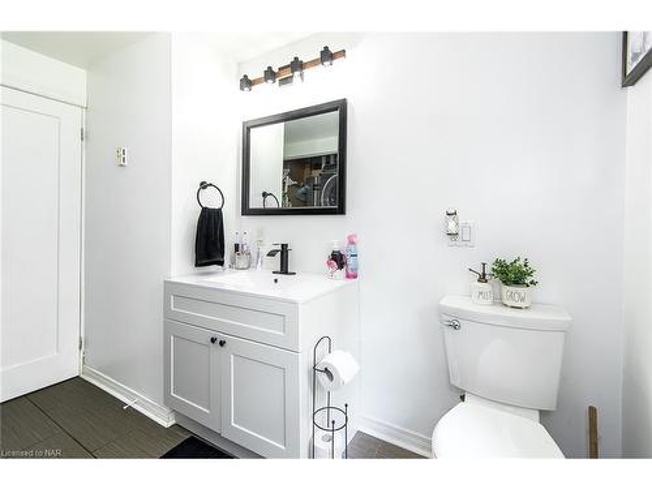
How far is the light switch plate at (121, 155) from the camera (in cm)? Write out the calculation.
Edges: (122, 146), (121, 166)
True size: about 12.0 cm
Size in pixels = sqrt((122 - 121)^2 + (166 - 146)^2) = 20 px
Focal length: about 290 px
Distance = focal length * true size / size in pixels = 290 * 12.0 / 20 = 174.0 cm
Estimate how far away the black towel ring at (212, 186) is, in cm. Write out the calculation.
Edges: (196, 197), (224, 197)
True size: about 16.8 cm
Size in pixels = 224 - 196 = 28 px
Distance = focal length * true size / size in pixels = 290 * 16.8 / 28 = 174.0 cm
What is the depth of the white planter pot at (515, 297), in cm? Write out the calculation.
Edges: (500, 296), (531, 296)
True size: about 11.5 cm
Size in pixels = 531 - 500 = 31 px
Distance = focal length * true size / size in pixels = 290 * 11.5 / 31 = 107.6 cm
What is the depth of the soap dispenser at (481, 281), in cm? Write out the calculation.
Edges: (482, 262), (485, 304)
True size: about 17.2 cm
Size in pixels = sqrt((485 - 482)^2 + (304 - 262)^2) = 42 px
Distance = focal length * true size / size in pixels = 290 * 17.2 / 42 = 118.8 cm
